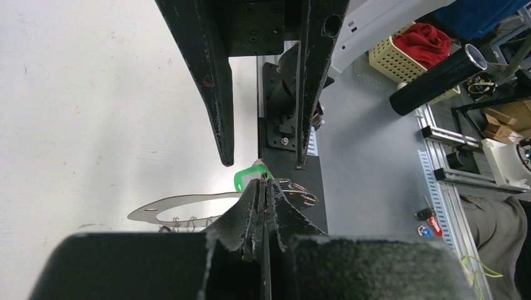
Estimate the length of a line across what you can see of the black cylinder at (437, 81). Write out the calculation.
Real size ≈ 6.2 cm
Endpoints: (430, 69), (443, 92)
Size in the image = sqrt((443 - 430)^2 + (92 - 69)^2) = 26 px
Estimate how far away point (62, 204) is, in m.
0.327
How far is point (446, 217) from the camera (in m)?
0.664
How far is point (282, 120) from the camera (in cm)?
53.1
